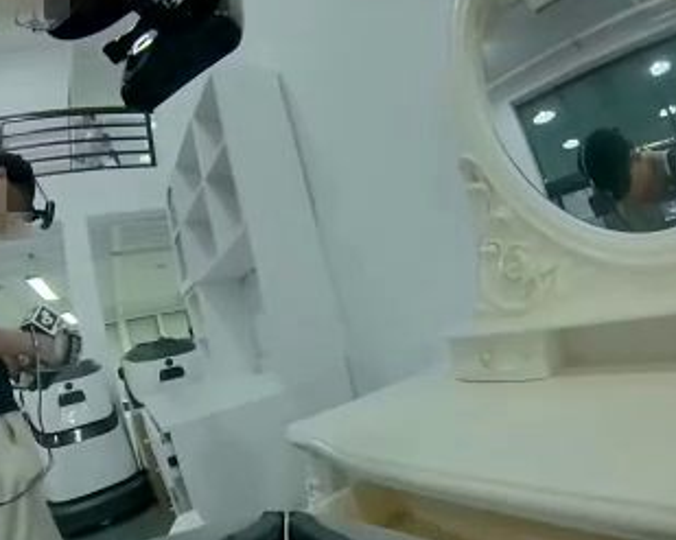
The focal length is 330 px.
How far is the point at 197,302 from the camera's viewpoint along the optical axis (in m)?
1.497

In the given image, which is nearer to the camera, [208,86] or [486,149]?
[486,149]

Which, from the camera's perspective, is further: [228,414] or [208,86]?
[208,86]

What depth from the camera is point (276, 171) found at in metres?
1.062

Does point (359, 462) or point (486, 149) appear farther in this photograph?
point (486, 149)

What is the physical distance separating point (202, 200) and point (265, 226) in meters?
0.510

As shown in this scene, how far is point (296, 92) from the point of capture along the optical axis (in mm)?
1114

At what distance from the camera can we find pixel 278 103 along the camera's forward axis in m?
1.152

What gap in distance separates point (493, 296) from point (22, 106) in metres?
4.405

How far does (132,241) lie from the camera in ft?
10.511

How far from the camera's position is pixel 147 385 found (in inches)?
67.45

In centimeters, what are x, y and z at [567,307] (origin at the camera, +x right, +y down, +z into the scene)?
(38.9, 4.5, 51.8)

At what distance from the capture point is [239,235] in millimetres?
1012

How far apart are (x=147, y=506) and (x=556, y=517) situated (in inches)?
90.19

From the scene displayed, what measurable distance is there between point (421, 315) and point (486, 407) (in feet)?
1.315

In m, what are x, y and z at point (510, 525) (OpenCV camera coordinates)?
(0.192, 0.251, 0.264)

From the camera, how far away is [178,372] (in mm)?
1819

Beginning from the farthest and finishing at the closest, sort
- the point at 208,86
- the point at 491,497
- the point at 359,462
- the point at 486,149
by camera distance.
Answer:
1. the point at 208,86
2. the point at 486,149
3. the point at 359,462
4. the point at 491,497

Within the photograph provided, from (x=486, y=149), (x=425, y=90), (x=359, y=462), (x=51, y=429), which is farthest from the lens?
(x=51, y=429)

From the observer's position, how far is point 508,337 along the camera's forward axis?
1.610 feet

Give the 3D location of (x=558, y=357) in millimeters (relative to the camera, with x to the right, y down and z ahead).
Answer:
(346, 118, 464)

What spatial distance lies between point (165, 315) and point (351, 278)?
3645 millimetres

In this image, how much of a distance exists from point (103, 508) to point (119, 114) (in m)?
3.556
